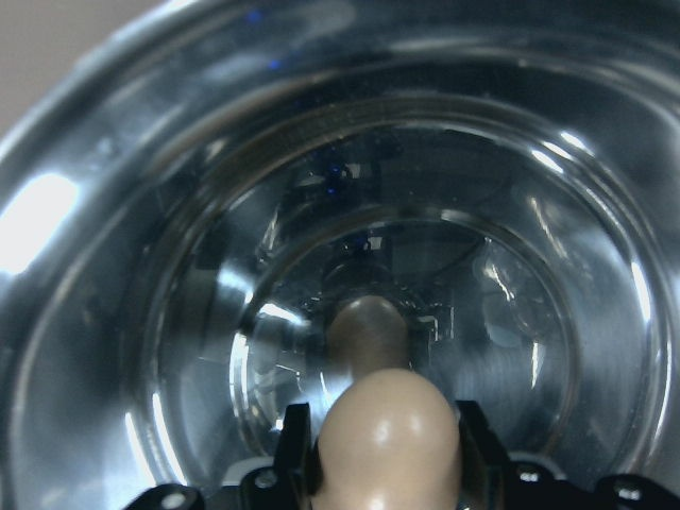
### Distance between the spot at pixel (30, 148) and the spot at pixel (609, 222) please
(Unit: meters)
0.169 meters

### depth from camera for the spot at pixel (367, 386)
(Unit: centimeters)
14.7 centimeters

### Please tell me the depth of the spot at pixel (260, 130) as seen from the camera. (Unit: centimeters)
14.3 centimeters

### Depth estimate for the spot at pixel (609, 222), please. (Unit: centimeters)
16.9 centimeters

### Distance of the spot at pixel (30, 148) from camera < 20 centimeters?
yes

